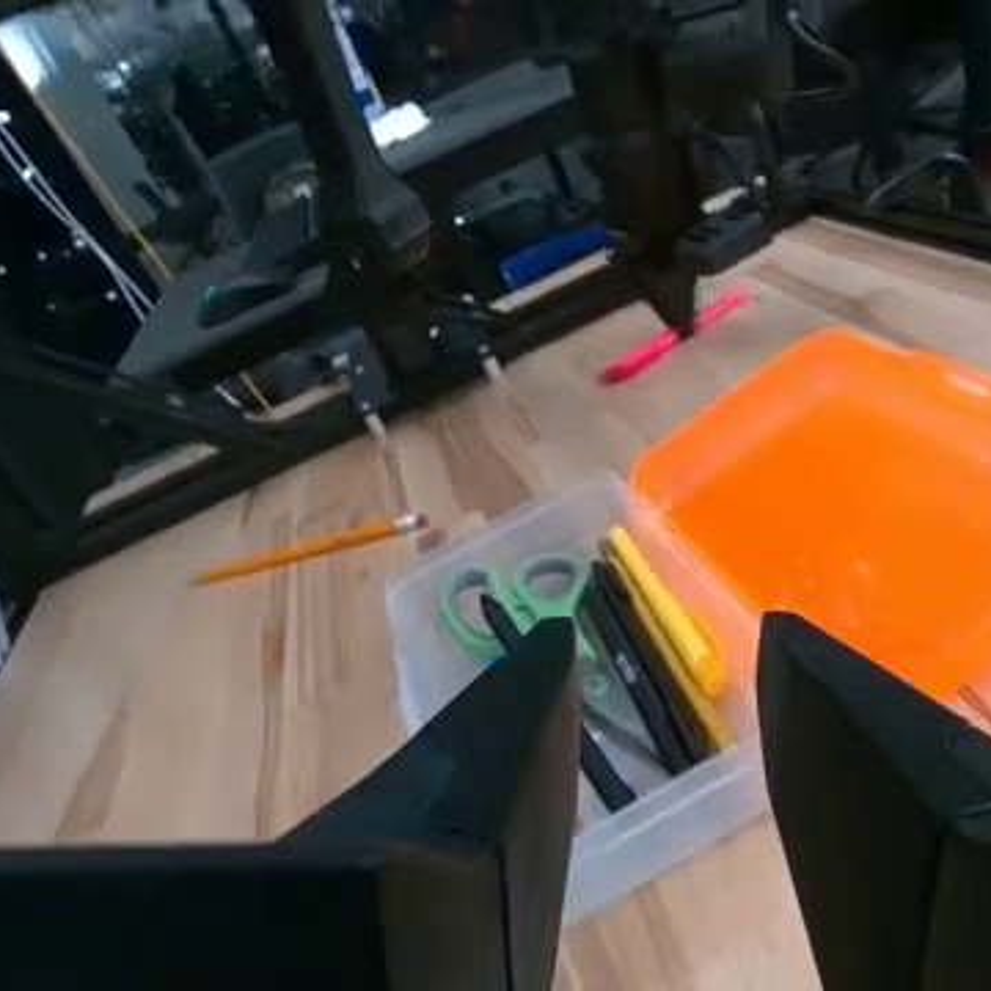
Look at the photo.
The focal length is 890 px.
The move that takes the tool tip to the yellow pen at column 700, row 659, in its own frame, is one inch to the right, five inches down and eight inches forward.
